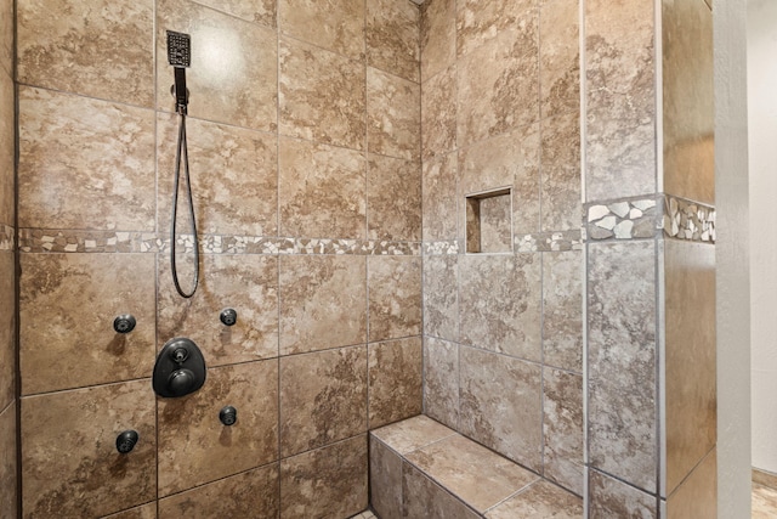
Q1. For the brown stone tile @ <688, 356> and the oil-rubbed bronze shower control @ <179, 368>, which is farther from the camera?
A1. The oil-rubbed bronze shower control.

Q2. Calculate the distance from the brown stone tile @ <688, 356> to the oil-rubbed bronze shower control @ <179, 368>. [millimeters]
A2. About 1322mm.

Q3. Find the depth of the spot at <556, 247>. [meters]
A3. About 1.324m.

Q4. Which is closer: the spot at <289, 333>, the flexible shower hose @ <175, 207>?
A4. The flexible shower hose @ <175, 207>.

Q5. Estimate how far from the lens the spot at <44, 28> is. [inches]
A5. About 45.0in.

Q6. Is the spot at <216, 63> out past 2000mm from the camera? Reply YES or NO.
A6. NO.

